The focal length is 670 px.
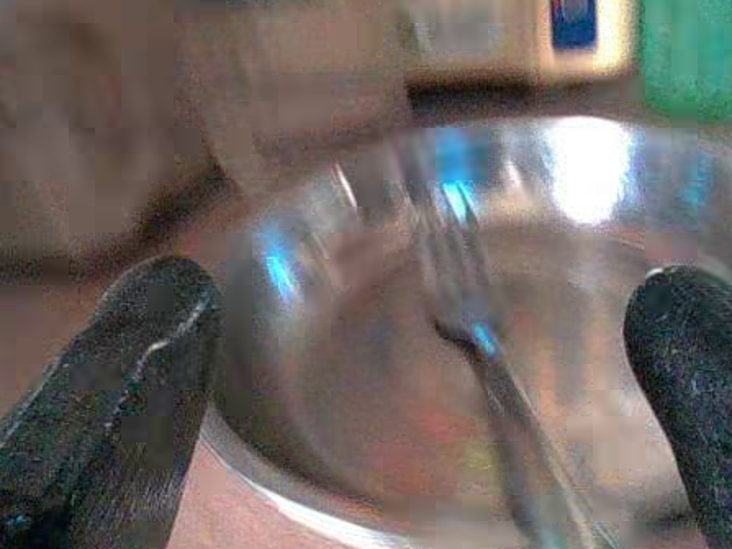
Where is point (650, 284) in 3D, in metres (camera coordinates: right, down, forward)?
(0.042, 0.001, 0.095)

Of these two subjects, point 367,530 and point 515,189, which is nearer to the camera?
point 367,530

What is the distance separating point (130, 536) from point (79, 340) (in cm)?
2.2

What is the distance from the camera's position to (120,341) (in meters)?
0.076

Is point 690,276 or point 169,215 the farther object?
point 169,215

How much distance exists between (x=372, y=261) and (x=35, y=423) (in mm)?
153

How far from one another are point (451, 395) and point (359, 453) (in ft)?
0.091

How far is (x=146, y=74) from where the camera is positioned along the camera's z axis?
0.240 meters

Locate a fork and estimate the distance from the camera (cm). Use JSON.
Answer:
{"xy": [472, 335], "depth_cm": 18.5}

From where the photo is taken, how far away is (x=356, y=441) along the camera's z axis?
16.1cm

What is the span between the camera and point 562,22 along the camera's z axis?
265 millimetres

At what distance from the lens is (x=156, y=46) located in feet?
0.786

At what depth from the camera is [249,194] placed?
0.278 metres

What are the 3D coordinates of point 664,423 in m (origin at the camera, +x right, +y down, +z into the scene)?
(0.041, 0.021, 0.090)

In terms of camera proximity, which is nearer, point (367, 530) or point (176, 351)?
point (176, 351)

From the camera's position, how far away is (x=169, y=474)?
0.081 metres

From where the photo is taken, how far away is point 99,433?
64 mm

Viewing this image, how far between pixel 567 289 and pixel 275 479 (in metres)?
0.107
